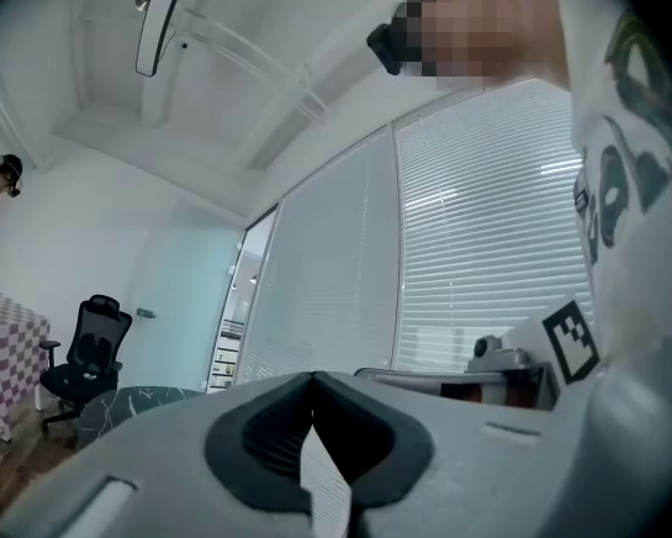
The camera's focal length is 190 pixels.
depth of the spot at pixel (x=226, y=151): 7.7 ft
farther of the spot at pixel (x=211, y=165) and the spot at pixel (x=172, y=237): the spot at pixel (x=211, y=165)
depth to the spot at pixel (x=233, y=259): 7.2 ft
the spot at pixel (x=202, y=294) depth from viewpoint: 6.0 ft
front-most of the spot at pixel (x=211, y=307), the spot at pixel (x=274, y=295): the spot at pixel (x=274, y=295)
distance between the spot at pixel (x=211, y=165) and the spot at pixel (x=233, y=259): 4.7 ft
